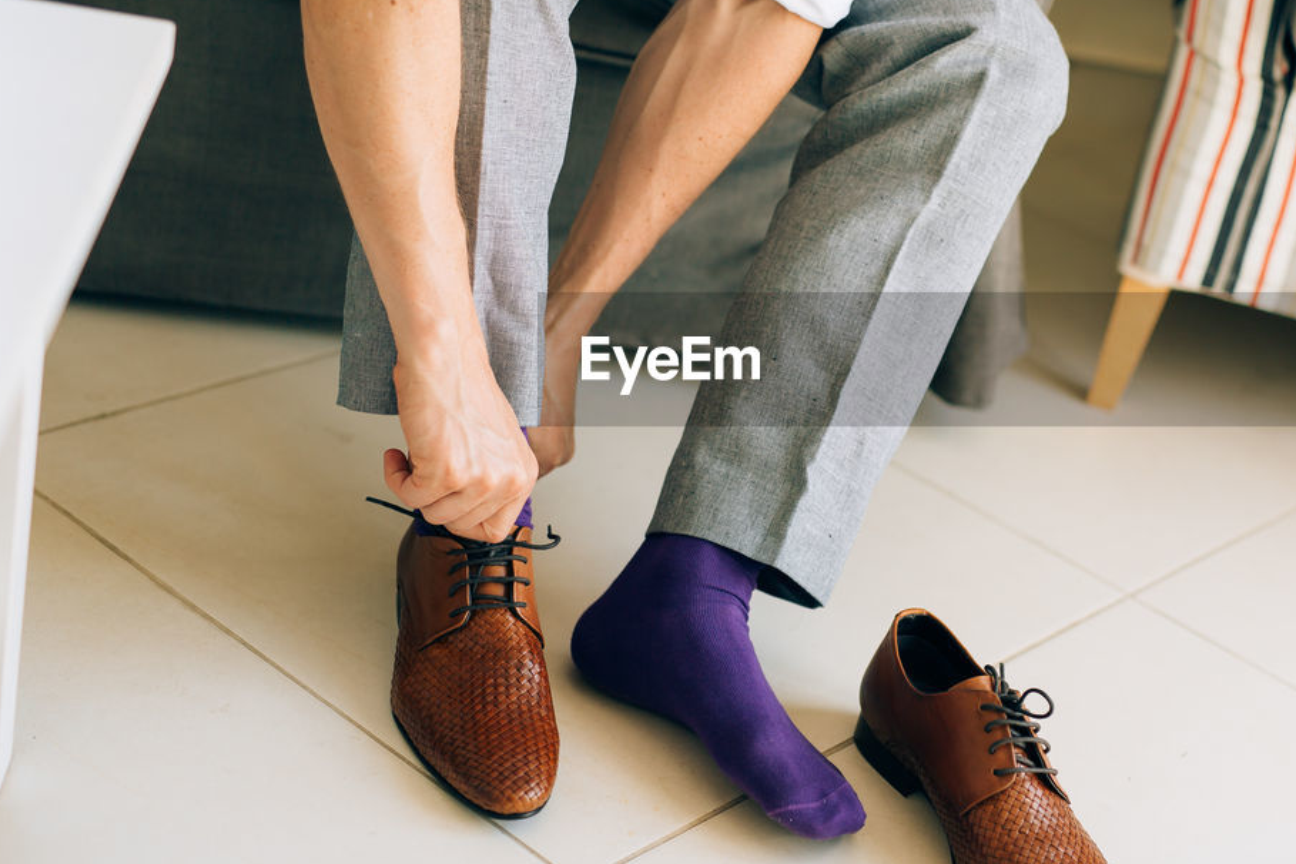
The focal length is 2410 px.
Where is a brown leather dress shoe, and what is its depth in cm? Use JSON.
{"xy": [994, 796], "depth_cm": 152.2}
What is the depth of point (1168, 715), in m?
1.733
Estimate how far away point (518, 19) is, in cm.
150.5
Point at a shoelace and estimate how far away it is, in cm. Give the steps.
Location: (481, 562)
Edges: (368, 499), (531, 583)
Span in the image = sqrt((531 - 368)^2 + (583 - 499)^2) = 183 px
Physical span: about 11.9 cm
Depth = focal length * physical span / span in the image = 2410 * 11.9 / 183 = 156.7 cm
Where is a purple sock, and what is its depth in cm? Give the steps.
Location: (709, 676)
Edges: (626, 568), (837, 834)
Span in the image = sqrt((837 - 626)^2 + (834 - 568)^2) = 340 px
Physical span: about 21.9 cm
Depth = focal length * physical span / span in the image = 2410 * 21.9 / 340 = 155.2 cm
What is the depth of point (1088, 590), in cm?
187.1
